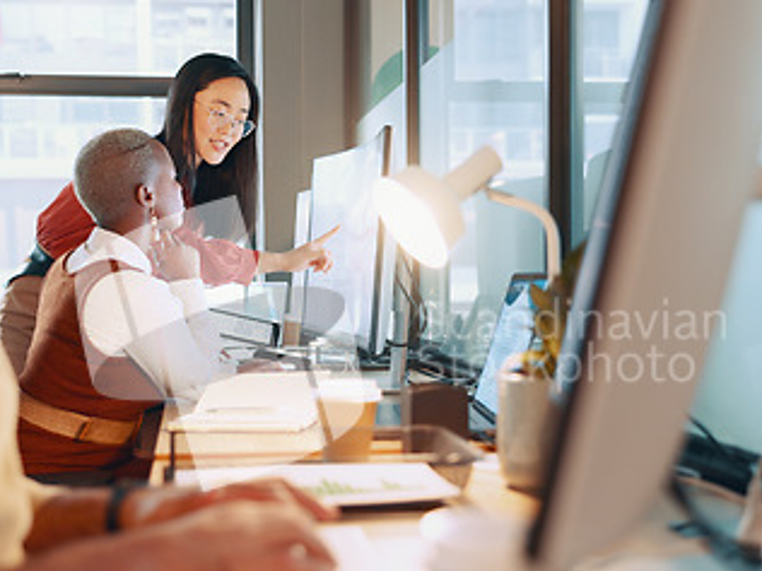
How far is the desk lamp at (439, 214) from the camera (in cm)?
98.6
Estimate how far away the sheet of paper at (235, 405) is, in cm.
160.6
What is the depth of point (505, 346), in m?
1.615
